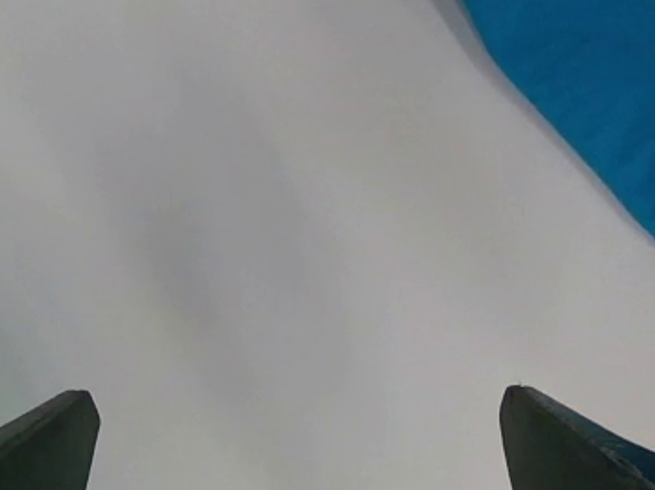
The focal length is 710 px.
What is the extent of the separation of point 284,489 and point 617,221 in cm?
17.1

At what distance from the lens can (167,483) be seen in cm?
31.0

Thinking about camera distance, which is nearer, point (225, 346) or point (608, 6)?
point (608, 6)

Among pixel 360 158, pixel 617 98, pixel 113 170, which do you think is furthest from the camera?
pixel 113 170

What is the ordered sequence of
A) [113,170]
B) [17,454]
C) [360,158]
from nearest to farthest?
[17,454] → [360,158] → [113,170]

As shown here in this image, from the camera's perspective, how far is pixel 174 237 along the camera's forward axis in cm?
29.5

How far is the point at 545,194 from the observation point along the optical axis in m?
0.260

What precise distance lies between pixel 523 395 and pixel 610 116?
13.9 cm

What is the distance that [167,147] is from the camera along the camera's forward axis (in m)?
0.292

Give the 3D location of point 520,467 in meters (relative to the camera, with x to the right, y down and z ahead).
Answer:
(0.037, 0.043, 0.134)

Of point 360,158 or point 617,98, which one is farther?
point 360,158

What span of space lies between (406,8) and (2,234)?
0.651 feet

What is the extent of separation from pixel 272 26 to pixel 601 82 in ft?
0.393

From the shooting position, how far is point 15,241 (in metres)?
0.314

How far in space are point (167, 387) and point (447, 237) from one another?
13.7 cm

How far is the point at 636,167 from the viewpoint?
0.242 meters

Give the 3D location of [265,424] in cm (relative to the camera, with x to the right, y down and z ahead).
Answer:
(-2.7, 7.6, 29.5)

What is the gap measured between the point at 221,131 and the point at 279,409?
0.117 m

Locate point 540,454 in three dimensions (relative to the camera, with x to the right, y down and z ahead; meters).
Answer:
(0.038, 0.038, 0.124)

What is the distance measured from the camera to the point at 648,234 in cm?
25.3

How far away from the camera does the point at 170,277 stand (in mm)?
298

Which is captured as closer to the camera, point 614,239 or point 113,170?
point 614,239

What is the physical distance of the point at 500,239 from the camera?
0.869 feet
